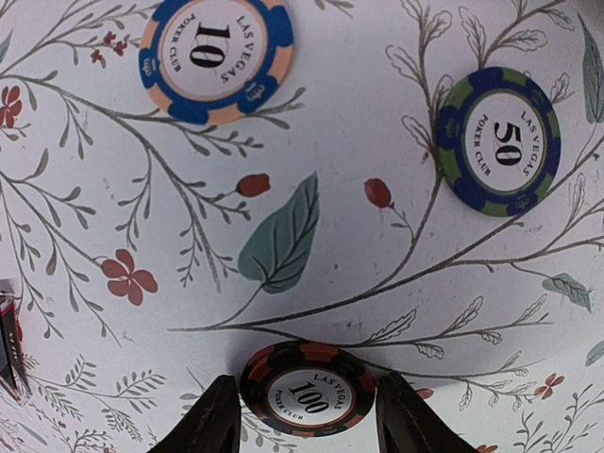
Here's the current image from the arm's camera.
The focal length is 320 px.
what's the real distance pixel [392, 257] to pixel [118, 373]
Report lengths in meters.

Looks like 0.104 m.

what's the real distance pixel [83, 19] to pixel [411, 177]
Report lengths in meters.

Looks like 0.105 m.

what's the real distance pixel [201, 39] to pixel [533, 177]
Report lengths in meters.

Looks like 0.095 m.

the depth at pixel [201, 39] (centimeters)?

Close to 6.7 cm.

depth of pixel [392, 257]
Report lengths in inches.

Looks like 3.2 in.

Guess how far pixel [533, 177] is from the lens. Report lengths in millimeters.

Depth: 73 mm.

